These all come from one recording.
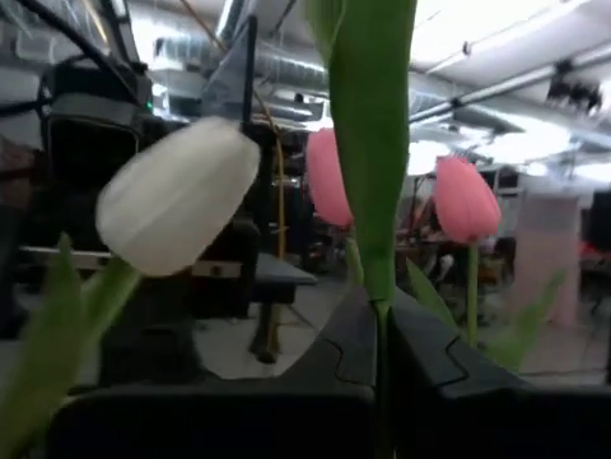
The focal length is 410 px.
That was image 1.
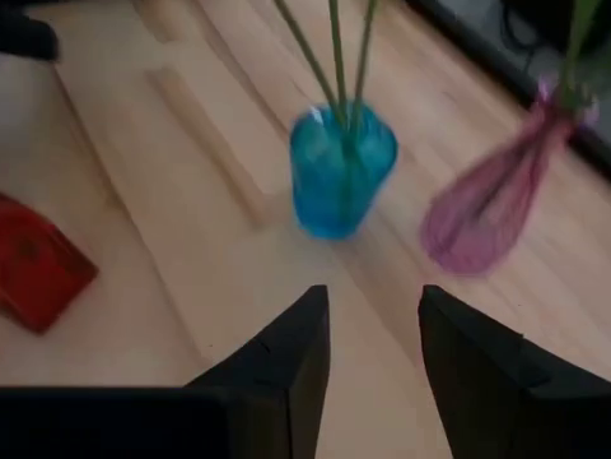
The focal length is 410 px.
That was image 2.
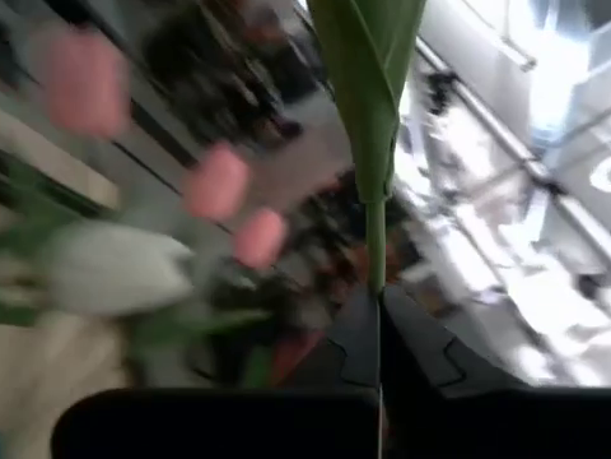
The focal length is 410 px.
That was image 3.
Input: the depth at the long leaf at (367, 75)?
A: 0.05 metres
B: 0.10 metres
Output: B
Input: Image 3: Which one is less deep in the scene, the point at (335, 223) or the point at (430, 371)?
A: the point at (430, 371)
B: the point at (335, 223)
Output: A
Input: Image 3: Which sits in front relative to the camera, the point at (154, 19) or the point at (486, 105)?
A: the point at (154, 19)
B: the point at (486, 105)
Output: B
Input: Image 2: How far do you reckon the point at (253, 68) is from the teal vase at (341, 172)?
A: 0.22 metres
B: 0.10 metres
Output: A
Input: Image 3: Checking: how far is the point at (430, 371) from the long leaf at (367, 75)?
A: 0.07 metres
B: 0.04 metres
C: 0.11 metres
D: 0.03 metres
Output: A
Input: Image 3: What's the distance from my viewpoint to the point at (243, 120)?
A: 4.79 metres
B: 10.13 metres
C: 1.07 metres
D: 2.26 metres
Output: A
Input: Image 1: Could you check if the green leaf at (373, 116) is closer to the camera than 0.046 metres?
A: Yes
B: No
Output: B
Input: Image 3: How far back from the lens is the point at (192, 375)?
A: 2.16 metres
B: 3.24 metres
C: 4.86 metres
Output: A
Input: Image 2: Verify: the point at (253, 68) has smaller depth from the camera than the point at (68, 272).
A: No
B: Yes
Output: A
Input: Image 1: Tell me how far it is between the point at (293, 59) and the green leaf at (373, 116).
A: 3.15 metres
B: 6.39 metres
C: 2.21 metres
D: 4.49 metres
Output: D
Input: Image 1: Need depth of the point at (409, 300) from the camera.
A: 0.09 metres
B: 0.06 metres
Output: A
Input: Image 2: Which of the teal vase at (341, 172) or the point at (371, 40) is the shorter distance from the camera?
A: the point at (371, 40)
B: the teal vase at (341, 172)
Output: B
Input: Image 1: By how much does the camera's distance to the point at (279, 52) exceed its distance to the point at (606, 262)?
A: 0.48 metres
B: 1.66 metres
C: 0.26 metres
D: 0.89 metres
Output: B
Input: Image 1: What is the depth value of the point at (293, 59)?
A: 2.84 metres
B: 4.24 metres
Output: B
